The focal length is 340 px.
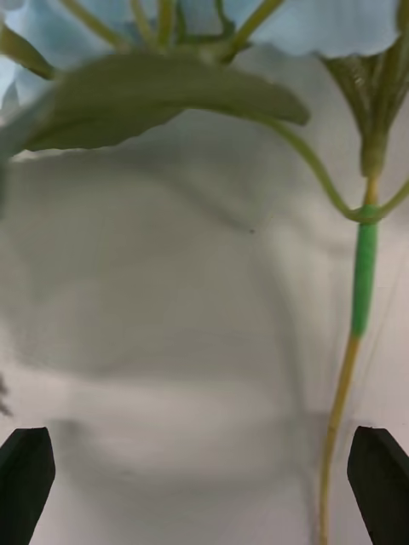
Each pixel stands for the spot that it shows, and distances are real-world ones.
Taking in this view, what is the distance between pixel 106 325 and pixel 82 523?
3.30 inches

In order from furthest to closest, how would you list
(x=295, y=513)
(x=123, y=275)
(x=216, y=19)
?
(x=295, y=513) > (x=123, y=275) > (x=216, y=19)

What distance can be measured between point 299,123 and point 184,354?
77mm

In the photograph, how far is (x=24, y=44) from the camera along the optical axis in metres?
0.077

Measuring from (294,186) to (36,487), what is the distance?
113 millimetres

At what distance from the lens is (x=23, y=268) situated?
0.339ft

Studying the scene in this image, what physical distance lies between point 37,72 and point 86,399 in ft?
0.322

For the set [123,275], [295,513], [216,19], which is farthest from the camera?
[295,513]

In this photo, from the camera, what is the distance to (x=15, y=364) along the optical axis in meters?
0.111

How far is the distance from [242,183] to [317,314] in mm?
47

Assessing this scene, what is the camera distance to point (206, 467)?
4.71 inches

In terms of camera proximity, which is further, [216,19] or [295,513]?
[295,513]

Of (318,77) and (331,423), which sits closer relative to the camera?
(318,77)

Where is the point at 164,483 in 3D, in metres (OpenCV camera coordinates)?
(-0.014, 0.078, 0.122)

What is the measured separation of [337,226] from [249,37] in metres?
0.054

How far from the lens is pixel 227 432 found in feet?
0.379

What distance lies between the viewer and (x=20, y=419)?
4.59 inches

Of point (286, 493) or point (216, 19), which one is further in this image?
point (286, 493)

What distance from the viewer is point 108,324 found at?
10.7 centimetres

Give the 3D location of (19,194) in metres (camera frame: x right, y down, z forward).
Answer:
(-0.054, -0.023, 0.098)

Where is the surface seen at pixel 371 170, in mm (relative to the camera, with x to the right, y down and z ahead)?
(48, -29, 93)

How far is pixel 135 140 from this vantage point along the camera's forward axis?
3.67 inches

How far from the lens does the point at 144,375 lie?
111mm
